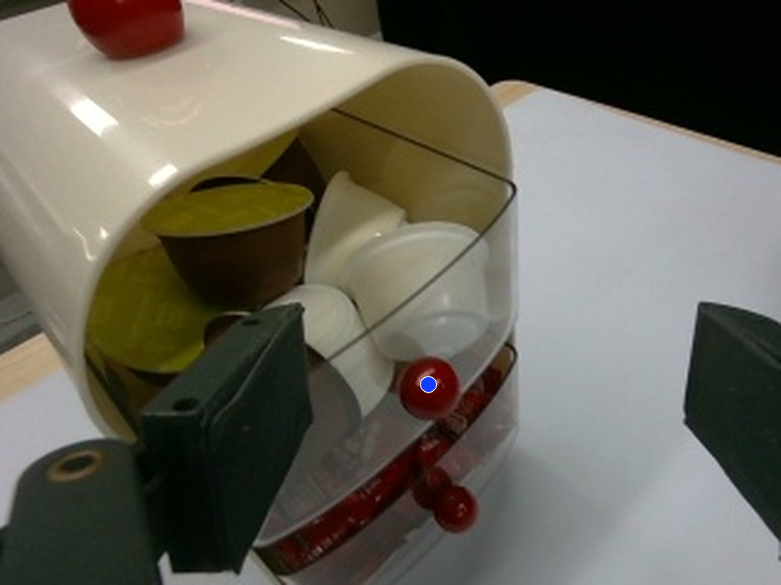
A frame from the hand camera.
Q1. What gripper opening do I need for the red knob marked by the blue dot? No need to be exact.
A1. 17 millimetres.

